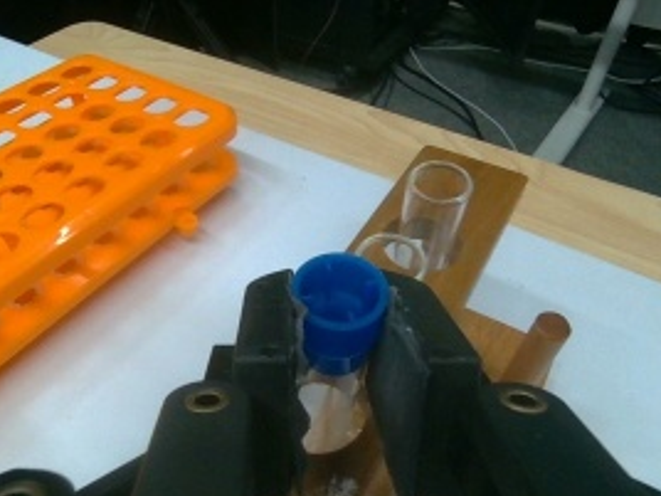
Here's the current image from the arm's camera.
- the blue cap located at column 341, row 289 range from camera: 86 millimeters
